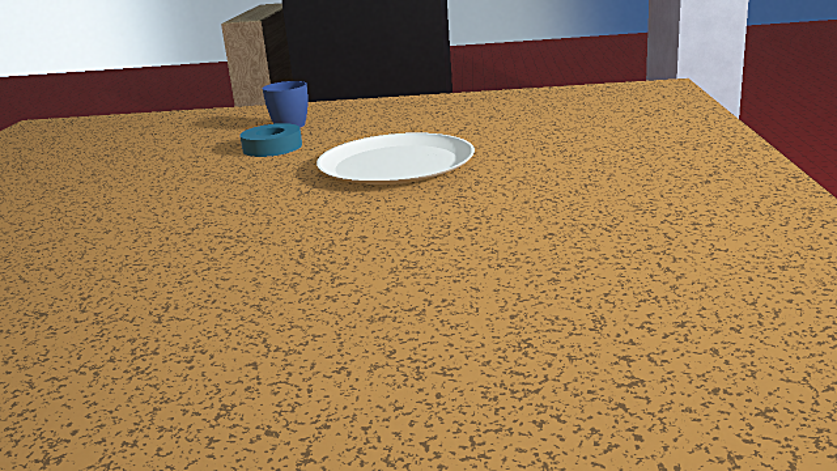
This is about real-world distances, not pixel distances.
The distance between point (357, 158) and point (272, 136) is 111 millimeters.
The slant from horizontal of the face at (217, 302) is 0 degrees.
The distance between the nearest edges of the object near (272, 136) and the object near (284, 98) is 36 millimeters.
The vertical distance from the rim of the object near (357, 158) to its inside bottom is 9 millimeters.
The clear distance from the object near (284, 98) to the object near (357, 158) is 136 millimeters.
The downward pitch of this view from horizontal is 23 degrees.
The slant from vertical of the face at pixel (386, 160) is 90 degrees.
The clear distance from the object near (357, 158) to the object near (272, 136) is 64 millimeters.
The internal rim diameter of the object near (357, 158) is 152 millimeters.
